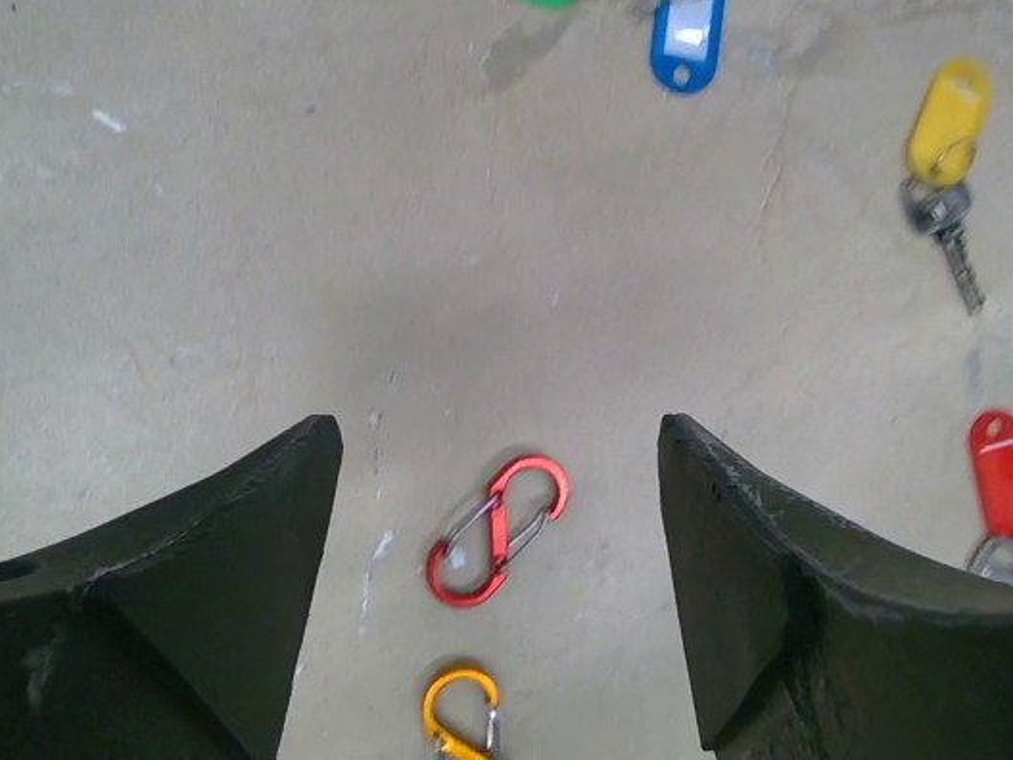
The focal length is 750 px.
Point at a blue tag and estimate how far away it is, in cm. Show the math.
Position in the image: (685, 54)
Edges: (657, 16), (722, 24)
Apparent span = sqrt((722 - 657)^2 + (24 - 16)^2) = 65 px
Real span: about 2.2 cm
Depth = focal length * real span / apparent span = 750 * 2.2 / 65 = 25.4 cm
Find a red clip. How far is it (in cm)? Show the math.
Position in the image: (505, 547)
Edges: (438, 598), (557, 464)
Apparent span = sqrt((557 - 438)^2 + (598 - 464)^2) = 179 px
Real span: about 5.2 cm
Depth = focal length * real span / apparent span = 750 * 5.2 / 179 = 21.8 cm
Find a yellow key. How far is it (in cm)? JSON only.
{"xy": [941, 150], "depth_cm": 25.2}
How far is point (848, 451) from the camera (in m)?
0.249
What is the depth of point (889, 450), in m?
0.252
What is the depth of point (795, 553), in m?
0.079
